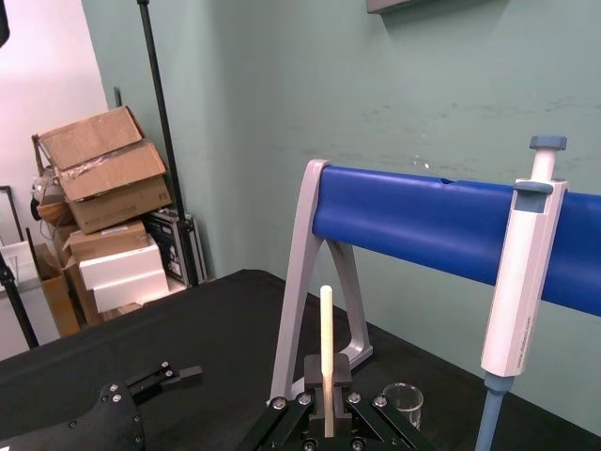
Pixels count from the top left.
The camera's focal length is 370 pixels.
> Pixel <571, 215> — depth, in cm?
22.0
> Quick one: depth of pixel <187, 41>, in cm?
130.5
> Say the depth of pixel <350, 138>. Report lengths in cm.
86.2
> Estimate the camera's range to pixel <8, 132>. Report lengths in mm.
1972
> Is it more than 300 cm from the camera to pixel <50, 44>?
no
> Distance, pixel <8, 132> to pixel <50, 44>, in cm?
52.7
